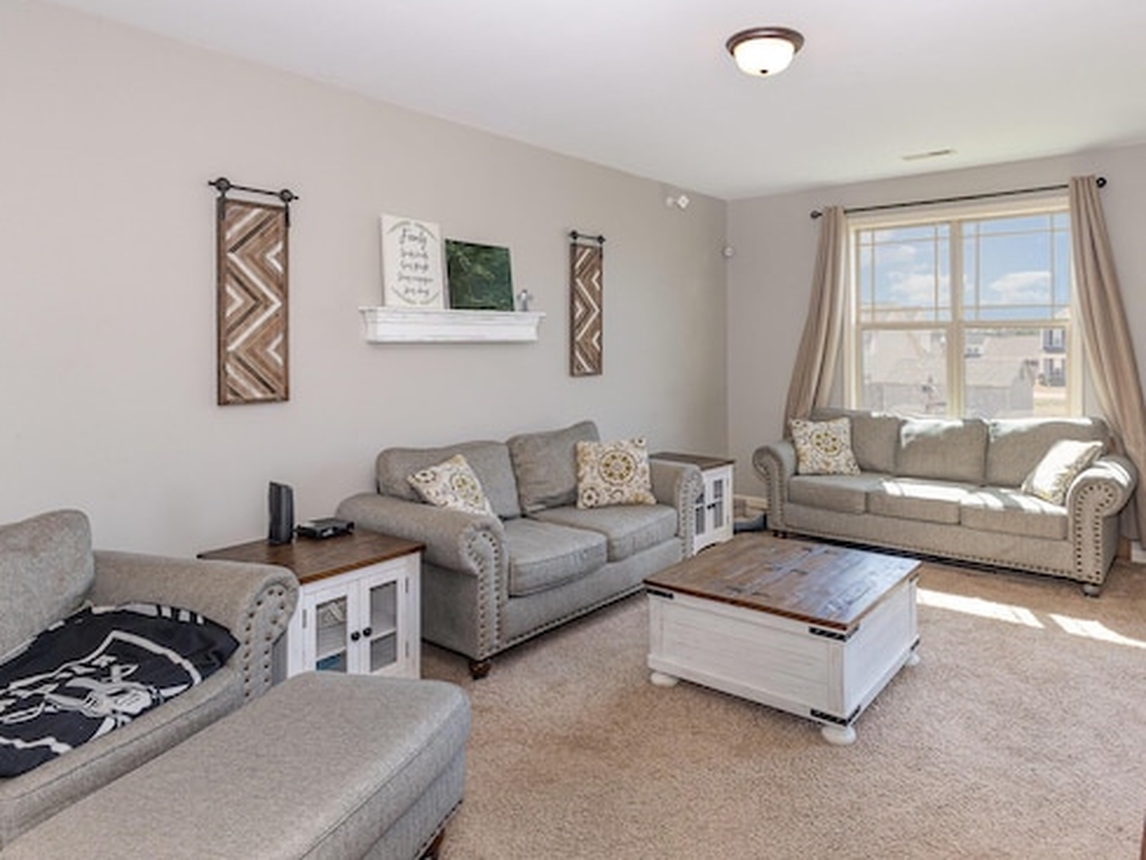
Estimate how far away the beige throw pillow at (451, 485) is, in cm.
339.3
